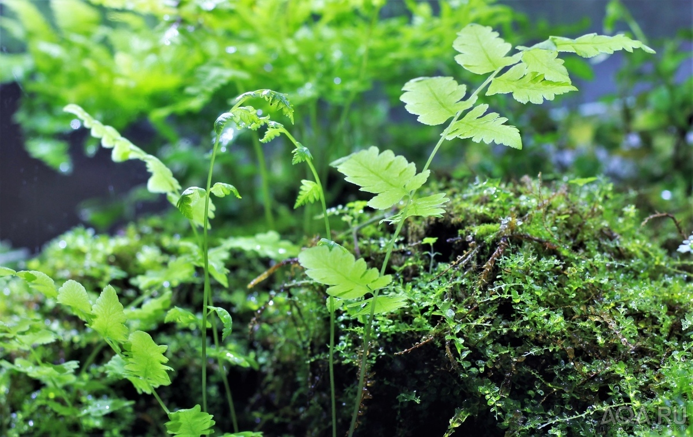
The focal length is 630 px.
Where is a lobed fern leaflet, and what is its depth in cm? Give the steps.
Pixel: (382, 176)
Edge pixels: (337, 163), (420, 186)
Apparent size = √((420 - 337)² + (186 - 163)²) = 86 px
Actual size ≈ 2.0 cm
Depth = focal length · actual size / apparent size = 630 · 2.0 / 86 = 14.7 cm
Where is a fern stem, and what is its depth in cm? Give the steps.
Pixel: (205, 270)
Edge pixels: (204, 410), (218, 133)
Apparent size = √((218 - 204)² + (410 - 133)²) = 277 px
Actual size ≈ 7.4 cm
Depth = focal length · actual size / apparent size = 630 · 7.4 / 277 = 16.8 cm
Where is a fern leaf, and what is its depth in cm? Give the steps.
Pixel: (598, 44)
Edge pixels: (551, 40), (654, 51)
Apparent size = √((654 - 551)² + (51 - 40)²) = 104 px
Actual size ≈ 2.5 cm
Depth = focal length · actual size / apparent size = 630 · 2.5 / 104 = 15.1 cm
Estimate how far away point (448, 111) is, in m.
0.16
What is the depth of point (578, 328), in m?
0.17
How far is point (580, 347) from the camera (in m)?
0.17
